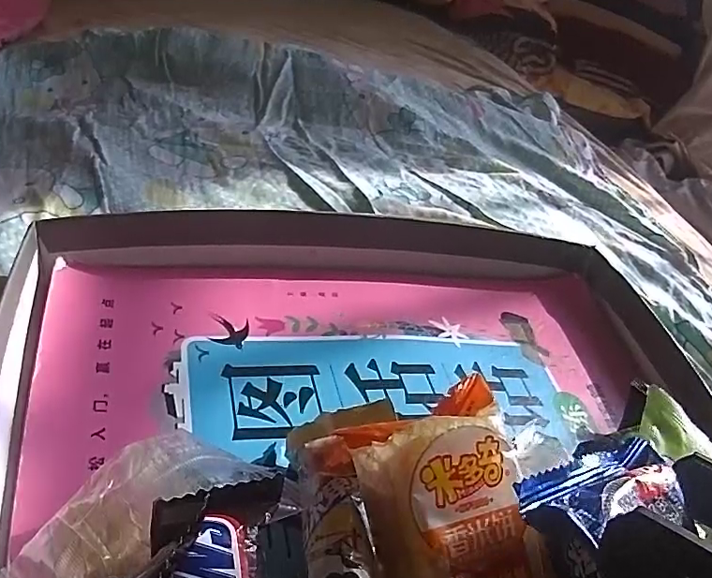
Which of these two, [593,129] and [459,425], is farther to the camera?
[593,129]

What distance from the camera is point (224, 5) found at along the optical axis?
112.6 cm

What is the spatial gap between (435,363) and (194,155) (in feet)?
0.760

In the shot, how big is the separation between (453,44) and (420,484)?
1.140 metres

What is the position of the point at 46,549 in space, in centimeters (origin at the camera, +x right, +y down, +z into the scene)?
(-7.8, 6.5, 12.1)

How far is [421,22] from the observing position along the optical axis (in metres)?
1.362

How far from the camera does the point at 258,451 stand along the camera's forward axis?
0.622 ft

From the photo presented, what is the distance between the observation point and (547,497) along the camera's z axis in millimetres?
140

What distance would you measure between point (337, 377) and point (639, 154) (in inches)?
60.53

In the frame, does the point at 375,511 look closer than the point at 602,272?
Yes

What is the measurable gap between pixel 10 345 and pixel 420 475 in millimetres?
149

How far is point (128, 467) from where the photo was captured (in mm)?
133

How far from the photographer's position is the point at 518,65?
1461 millimetres

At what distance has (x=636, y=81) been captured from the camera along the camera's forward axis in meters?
1.573

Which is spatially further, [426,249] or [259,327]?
[426,249]

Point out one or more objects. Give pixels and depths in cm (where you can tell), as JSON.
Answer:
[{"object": "orange rice-cracker pack", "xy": [471, 556], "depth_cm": 13.0}, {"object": "pink book", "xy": [106, 331], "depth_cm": 21.8}, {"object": "Hello Kitty quilt", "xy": [180, 125], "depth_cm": 42.0}, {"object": "clear wrapped snack", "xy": [124, 518]}, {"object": "shallow grey box", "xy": [2, 389], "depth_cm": 16.6}]

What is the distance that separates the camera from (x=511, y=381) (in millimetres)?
253

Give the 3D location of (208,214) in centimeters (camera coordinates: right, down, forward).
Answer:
(-6.6, -3.6, 26.0)
